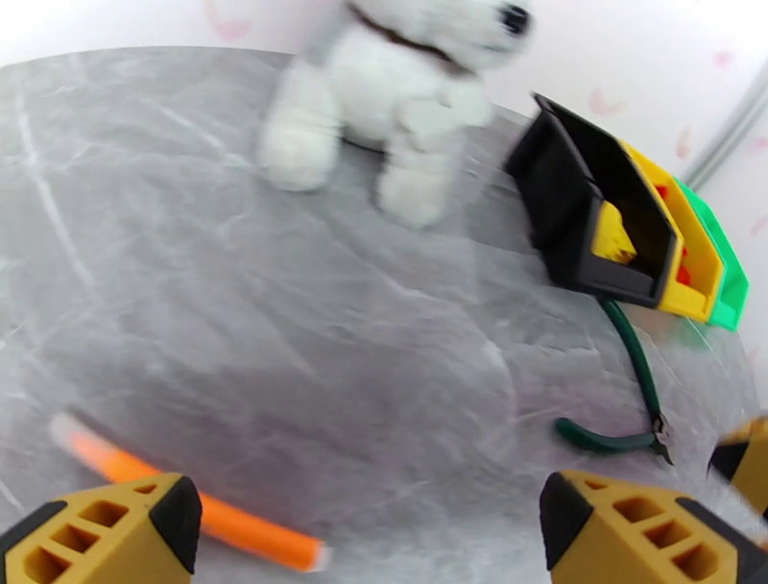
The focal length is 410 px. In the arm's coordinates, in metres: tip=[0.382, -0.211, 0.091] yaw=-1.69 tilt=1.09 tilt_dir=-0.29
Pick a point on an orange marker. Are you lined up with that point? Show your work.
Orange marker: at (294, 550)
Going straight down, the gripper lands at: (316, 514)
Offset right in the picture ≈ -0.012 m
Offset up in the picture ≈ -0.018 m
Picture right, in the arm's axes = (cos(yaw), sin(yaw)) = (cos(-1.69), sin(-1.69)) = (-0.119, -0.993)
Picture up, in the arm's axes = (-sin(yaw), cos(yaw)) = (0.993, -0.119)
Move = offset right × picture right + offset up × picture up = -0.012 × (-0.119, -0.993) + (-0.018) × (0.993, -0.119) = (-0.016, 0.014) m
Goal = tip + move = (0.382, -0.211) + (-0.016, 0.014) = (0.366, -0.197) m
Length of the move = √((-0.016)² + 0.014²) = 0.021 m
Lined up (within 0.02 m)? 0.021 ≥ 0.02, so no
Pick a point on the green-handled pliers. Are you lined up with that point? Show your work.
Green-handled pliers: at (580, 436)
Going straight down, the gripper lands at: (316, 514)
Offset right in the picture ≈ 0.157 m
Offset up in the picture ≈ 0.039 m
Picture right, in the arm's axes = (cos(yaw), sin(yaw)) = (cos(-1.69), sin(-1.69)) = (-0.119, -0.993)
Picture up, in the arm's axes = (-sin(yaw), cos(yaw)) = (0.993, -0.119)
Move = offset right × picture right + offset up × picture up = 0.157 × (-0.119, -0.993) + 0.039 × (0.993, -0.119) = (0.020, -0.161) m
Goal = tip + move = (0.382, -0.211) + (0.020, -0.161) = (0.402, -0.372) m
Length of the move = √(0.020² + (-0.161)²) = 0.162 m
Lined up (within 0.02 m)? 0.162 ≥ 0.02, so no
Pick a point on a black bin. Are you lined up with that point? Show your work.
Black bin: at (569, 167)
Going straight down, the gripper lands at: (316, 514)
Offset right in the picture ≈ 0.157 m
Offset up in the picture ≈ 0.219 m
Picture right, in the arm's axes = (cos(yaw), sin(yaw)) = (cos(-1.69), sin(-1.69)) = (-0.119, -0.993)
Picture up, in the arm's axes = (-sin(yaw), cos(yaw)) = (0.993, -0.119)
Move = offset right × picture right + offset up × picture up = 0.157 × (-0.119, -0.993) + 0.219 × (0.993, -0.119) = (0.199, -0.182) m
Goal = tip + move = (0.382, -0.211) + (0.199, -0.182) = (0.581, -0.393) m
Length of the move = √(0.199² + (-0.182)²) = 0.270 m
Lined up (within 0.02 m)? 0.270 ≥ 0.02, so no
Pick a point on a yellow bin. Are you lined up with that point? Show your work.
Yellow bin: at (691, 301)
Going straight down, the gripper lands at: (316, 514)
Offset right in the picture ≈ 0.342 m
Offset up in the picture ≈ 0.156 m
Picture right, in the arm's axes = (cos(yaw), sin(yaw)) = (cos(-1.69), sin(-1.69)) = (-0.119, -0.993)
Picture up, in the arm's axes = (-sin(yaw), cos(yaw)) = (0.993, -0.119)
Move = offset right × picture right + offset up × picture up = 0.342 × (-0.119, -0.993) + 0.156 × (0.993, -0.119) = (0.114, -0.358) m
Goal = tip + move = (0.382, -0.211) + (0.114, -0.358) = (0.496, -0.569) m
Length of the move = √(0.114² + (-0.358)²) = 0.376 m
Lined up (within 0.02 m)? 0.376 ≥ 0.02, so no
